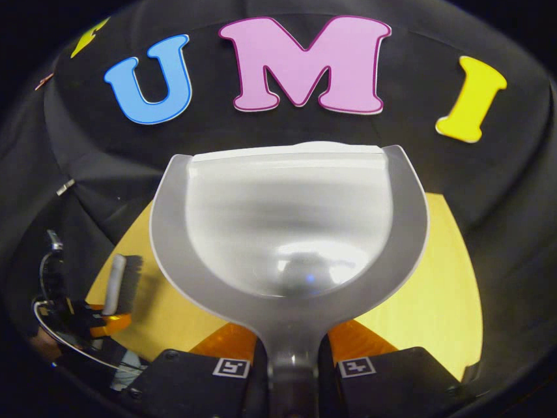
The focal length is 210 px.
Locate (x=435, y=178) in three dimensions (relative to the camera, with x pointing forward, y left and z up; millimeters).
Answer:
(511, -490, 115)

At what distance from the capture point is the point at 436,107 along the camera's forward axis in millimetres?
318

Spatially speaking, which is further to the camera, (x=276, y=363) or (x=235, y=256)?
(x=235, y=256)

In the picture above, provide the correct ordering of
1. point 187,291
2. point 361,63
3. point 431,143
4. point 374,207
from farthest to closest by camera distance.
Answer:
point 431,143, point 361,63, point 374,207, point 187,291

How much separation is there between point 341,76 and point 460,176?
0.500 meters

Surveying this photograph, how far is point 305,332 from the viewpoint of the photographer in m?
0.099

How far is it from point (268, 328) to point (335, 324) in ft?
0.130

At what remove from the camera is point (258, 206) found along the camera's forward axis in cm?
17.3

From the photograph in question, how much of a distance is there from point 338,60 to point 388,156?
313mm

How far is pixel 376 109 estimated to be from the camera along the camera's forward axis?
0.385 m

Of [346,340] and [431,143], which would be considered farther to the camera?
[431,143]

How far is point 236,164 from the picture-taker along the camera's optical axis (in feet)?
0.593

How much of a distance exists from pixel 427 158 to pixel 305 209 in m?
0.522

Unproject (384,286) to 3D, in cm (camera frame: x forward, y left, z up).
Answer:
(11.2, -6.7, -5.6)

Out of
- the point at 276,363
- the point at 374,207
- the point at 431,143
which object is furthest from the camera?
the point at 431,143

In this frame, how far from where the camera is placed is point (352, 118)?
16.86 inches

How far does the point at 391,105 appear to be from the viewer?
0.362 metres

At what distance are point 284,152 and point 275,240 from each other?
0.086 meters

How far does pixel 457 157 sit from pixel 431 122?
0.548 ft

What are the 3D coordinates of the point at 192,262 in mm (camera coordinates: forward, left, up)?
(148, 68, -47)

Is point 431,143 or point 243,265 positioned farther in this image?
point 431,143

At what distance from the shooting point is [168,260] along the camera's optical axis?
0.419 ft

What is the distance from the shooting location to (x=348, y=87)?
355 millimetres
